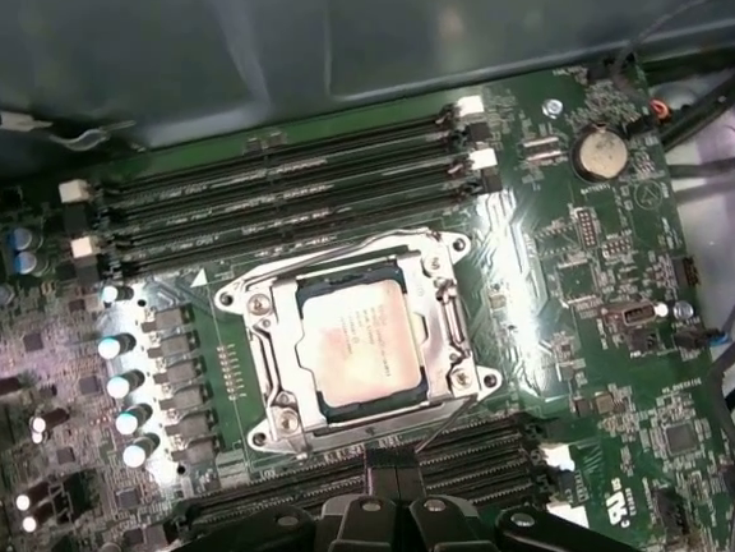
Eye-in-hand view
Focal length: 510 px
The z-distance from the camera to the silver windowed cpu cover at 448,330 is 8 inches.
Of the spot at 337,523 and the spot at 282,479, the one in front from the camera's view is the spot at 337,523.
The distance from the camera to the silvery-grey square cpu at 359,344 is 8 inches.
The spot at 273,220 appears at a camera distance of 8 inches.
From the look of it, the spot at 283,122 is 8 inches from the camera.
The spot at 505,110 is at a depth of 8 inches.
